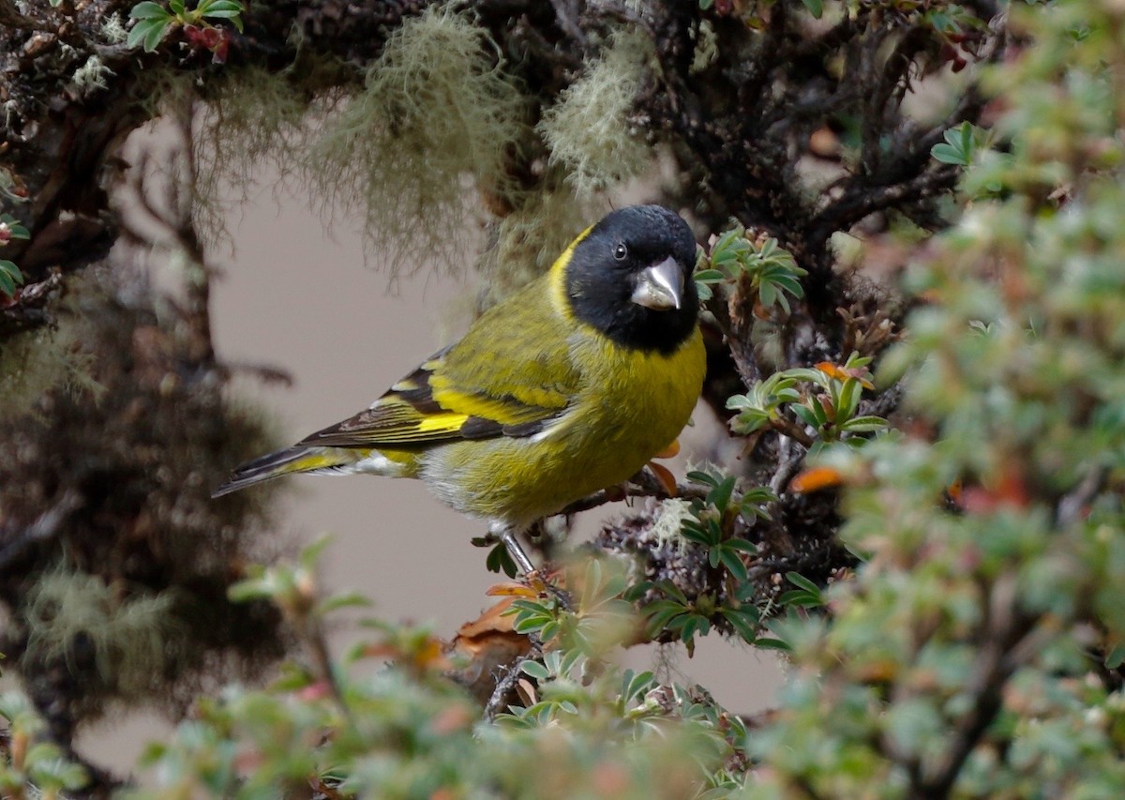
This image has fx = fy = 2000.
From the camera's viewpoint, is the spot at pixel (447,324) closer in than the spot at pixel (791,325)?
No
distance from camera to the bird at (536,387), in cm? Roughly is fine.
42
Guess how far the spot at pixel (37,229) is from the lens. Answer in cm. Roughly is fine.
40
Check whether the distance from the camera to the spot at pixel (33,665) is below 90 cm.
Yes
